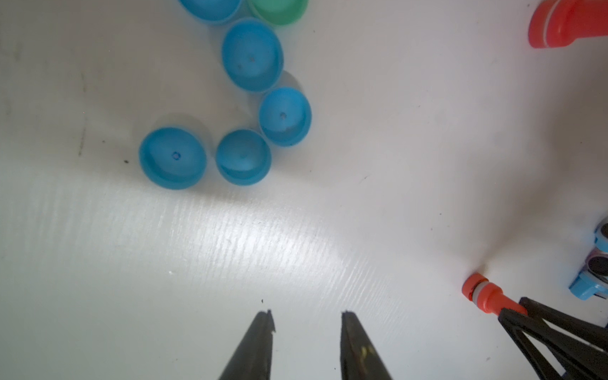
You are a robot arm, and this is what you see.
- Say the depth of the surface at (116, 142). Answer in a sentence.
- Along the camera's viewing axis, the surface at (116, 142) is 101 millimetres out.
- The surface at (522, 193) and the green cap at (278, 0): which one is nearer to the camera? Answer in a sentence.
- In this photo, of the surface at (522, 193) and the green cap at (278, 0), the one closer to the camera is the green cap at (278, 0).
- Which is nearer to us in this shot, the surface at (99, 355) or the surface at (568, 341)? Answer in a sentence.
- When the surface at (99, 355) and the surface at (568, 341) are compared by distance to the camera, the closer is the surface at (99, 355).
